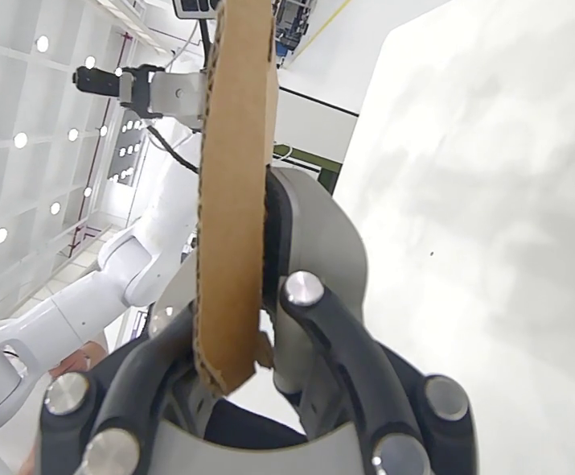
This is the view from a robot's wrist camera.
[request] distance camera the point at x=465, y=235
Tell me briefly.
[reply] The point at x=465, y=235 is at a depth of 363 mm.
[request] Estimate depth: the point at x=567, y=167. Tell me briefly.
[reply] The estimated depth of the point at x=567, y=167 from the camera is 266 mm.
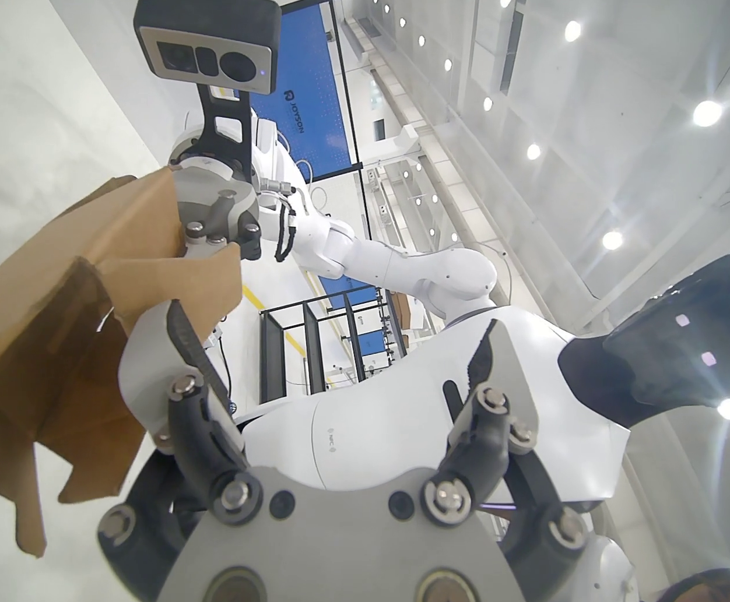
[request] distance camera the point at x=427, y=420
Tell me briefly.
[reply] The point at x=427, y=420 is at a depth of 399 mm.
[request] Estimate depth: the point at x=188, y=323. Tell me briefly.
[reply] The estimated depth of the point at x=188, y=323 from the camera is 94 mm.
